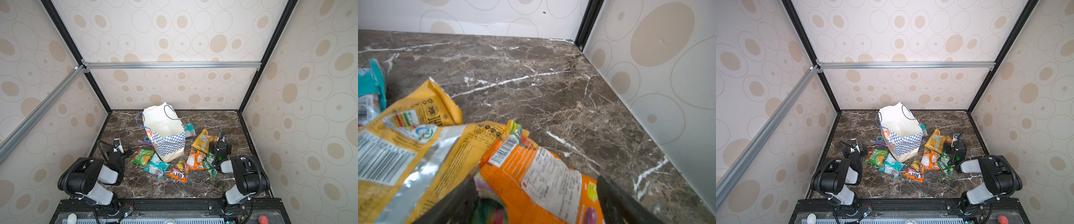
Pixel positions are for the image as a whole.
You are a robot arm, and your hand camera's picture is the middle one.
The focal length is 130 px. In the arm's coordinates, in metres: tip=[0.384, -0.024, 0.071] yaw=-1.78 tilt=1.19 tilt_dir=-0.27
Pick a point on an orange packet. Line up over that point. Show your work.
Orange packet: pixel (532, 174)
Where the gripper would land: (534, 188)
Gap right in the image ≈ -0.001 m
Gap up in the image ≈ 0.010 m
Image right, in the arm's axes = (cos(yaw), sin(yaw)) = (cos(-1.78), sin(-1.78)) = (-0.208, -0.978)
Image up, in the arm's axes = (-sin(yaw), cos(yaw)) = (0.978, -0.208)
Move = gap right × image right + gap up × image up = -0.001 × (-0.208, -0.978) + 0.010 × (0.978, -0.208) = (0.010, -0.001) m
Target = tip + move = (0.384, -0.024) + (0.010, -0.001) = (0.394, -0.025) m
Distance to move = √(0.010² + (-0.001)²) = 0.010 m
Lined up before the move (within 0.02 m)? 0.010 < 0.02, so yes
